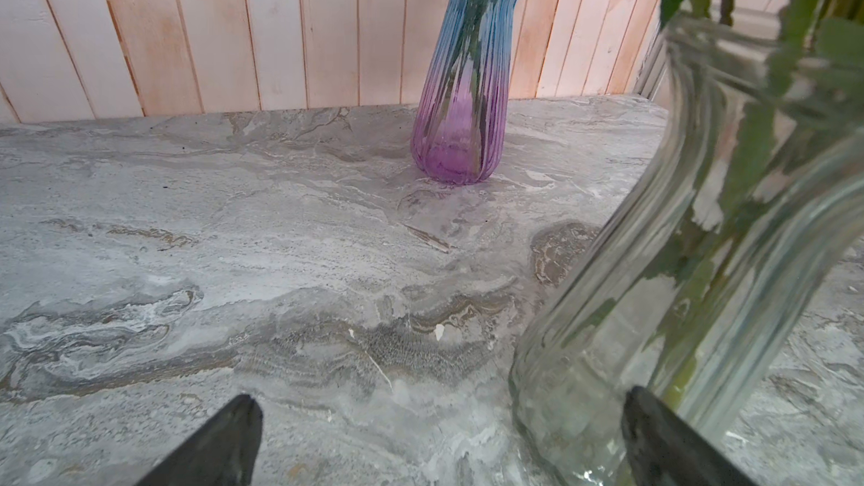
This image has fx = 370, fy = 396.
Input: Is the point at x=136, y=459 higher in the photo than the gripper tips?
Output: No.
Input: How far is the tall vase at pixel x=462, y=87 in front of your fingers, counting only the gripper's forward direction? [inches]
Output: Approx. 12.0 in.
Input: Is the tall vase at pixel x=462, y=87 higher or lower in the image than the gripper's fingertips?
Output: The tall vase at pixel x=462, y=87 is higher in the image.
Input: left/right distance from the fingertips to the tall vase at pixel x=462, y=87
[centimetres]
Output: Something like 2.2 cm to the right.
